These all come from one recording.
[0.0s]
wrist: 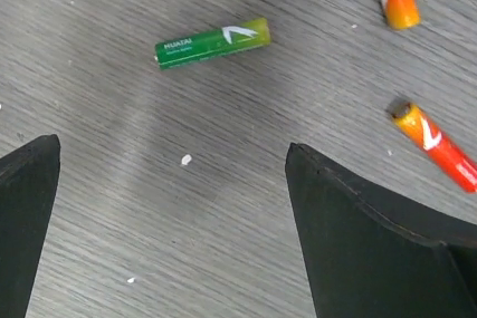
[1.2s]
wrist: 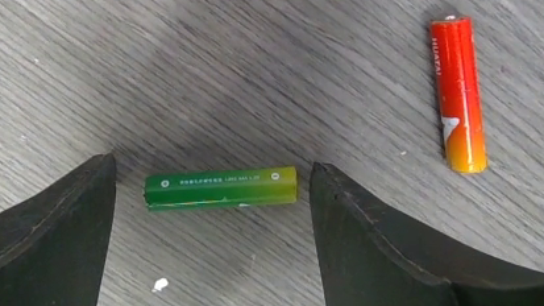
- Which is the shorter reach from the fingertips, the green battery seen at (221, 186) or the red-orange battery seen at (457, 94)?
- The green battery.
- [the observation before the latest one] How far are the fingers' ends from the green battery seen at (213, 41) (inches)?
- About 1.7 inches.
